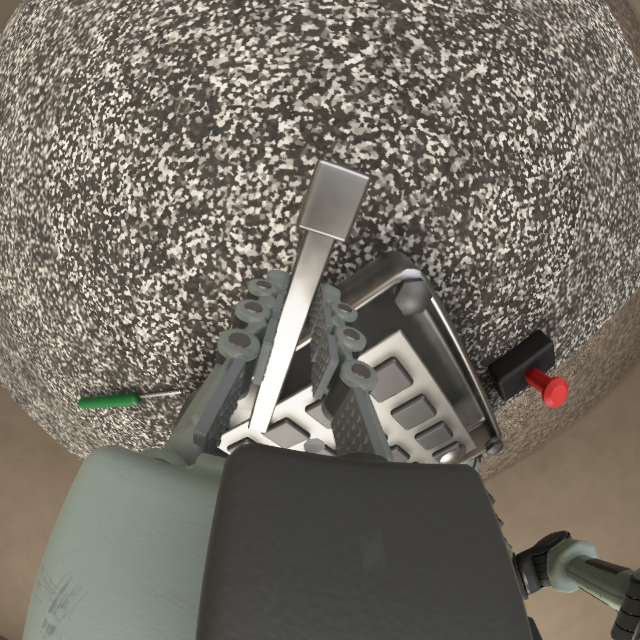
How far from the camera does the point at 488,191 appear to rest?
7.82 inches

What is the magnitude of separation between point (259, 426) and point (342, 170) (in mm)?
203

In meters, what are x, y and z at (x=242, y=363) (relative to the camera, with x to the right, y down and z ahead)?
(-0.024, 0.014, 0.083)

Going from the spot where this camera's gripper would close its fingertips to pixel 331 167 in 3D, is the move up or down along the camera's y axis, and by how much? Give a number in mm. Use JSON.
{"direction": "up", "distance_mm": 71}

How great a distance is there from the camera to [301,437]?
24.9cm

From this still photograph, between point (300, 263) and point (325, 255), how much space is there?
1.5 centimetres

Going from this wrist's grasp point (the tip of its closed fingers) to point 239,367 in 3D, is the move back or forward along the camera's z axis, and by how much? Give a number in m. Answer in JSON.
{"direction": "back", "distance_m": 0.068}

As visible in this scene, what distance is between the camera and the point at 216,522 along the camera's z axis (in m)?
0.017

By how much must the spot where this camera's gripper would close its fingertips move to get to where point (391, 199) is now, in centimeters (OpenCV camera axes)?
(7.0, -9.3, 5.8)

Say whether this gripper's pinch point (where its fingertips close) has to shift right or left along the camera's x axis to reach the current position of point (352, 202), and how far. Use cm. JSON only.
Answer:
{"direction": "right", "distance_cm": 2.8}

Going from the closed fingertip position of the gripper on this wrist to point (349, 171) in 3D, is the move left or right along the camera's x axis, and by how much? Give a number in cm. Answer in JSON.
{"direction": "right", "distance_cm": 2.6}

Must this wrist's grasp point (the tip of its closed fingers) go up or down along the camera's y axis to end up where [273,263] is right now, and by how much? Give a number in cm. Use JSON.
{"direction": "up", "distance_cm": 4.3}

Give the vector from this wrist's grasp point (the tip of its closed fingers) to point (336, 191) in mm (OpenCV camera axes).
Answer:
(20, -60, -19)

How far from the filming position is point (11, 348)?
0.923ft

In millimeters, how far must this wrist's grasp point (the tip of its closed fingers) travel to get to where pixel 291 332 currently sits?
29

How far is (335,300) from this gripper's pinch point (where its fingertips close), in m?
0.020

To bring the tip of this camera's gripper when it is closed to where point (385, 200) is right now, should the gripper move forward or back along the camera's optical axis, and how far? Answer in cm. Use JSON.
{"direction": "forward", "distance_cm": 5.8}

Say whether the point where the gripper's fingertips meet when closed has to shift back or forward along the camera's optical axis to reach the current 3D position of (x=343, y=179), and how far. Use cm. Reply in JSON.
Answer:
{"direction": "back", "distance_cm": 2.2}

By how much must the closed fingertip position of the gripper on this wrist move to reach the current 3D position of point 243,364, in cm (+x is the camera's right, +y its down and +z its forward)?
(-1.2, 2.0, -6.6)
